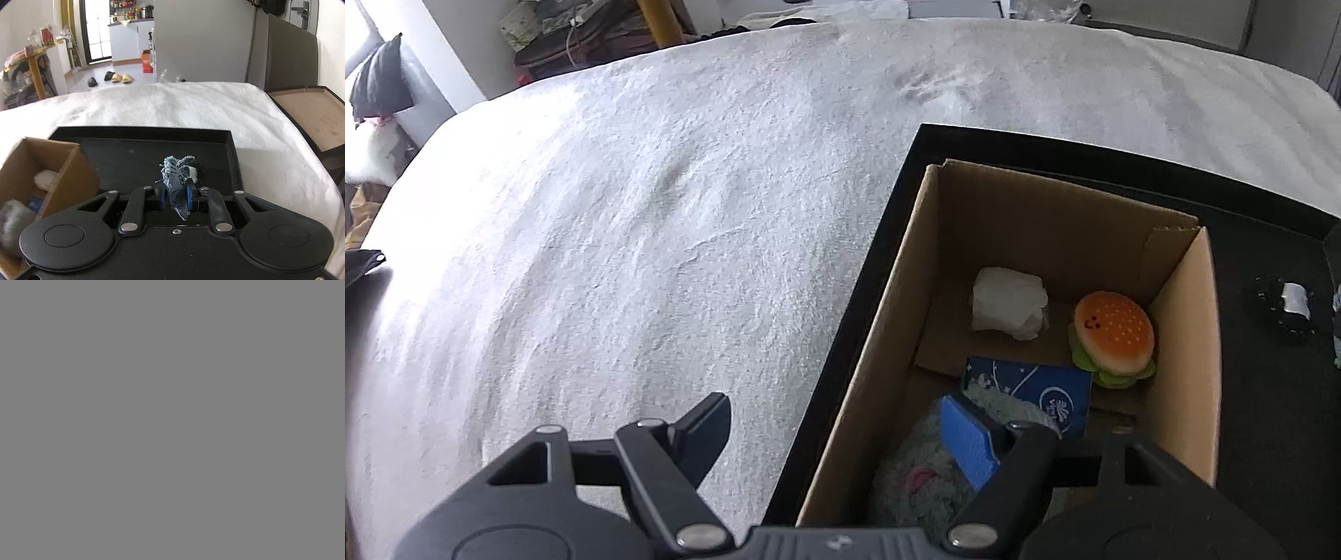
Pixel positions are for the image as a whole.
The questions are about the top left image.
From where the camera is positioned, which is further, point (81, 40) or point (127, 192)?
point (81, 40)

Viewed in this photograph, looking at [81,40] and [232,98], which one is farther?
[81,40]

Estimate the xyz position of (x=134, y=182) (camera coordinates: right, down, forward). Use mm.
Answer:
(-65, 62, 234)

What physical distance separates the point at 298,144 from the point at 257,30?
4.208 ft

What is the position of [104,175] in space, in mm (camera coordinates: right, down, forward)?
(-120, 55, 243)

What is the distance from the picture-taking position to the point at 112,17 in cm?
168.9

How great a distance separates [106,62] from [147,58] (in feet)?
4.06

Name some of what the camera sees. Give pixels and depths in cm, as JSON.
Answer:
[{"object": "small blue denim cloth", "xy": [175, 183], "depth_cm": 11.9}, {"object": "black tray", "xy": [231, 140], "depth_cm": 26.4}]

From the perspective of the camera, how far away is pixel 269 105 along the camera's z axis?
402 millimetres

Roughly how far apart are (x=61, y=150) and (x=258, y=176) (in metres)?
0.30

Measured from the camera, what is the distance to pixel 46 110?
43.7 cm

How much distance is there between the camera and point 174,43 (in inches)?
45.11

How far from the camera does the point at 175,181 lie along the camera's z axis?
0.392ft

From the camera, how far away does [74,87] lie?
167.6 cm

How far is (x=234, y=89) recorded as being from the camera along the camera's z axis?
483 millimetres

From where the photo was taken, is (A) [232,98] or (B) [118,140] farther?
(A) [232,98]

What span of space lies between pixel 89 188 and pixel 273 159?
12.22 inches

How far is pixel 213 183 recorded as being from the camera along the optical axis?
0.23 meters
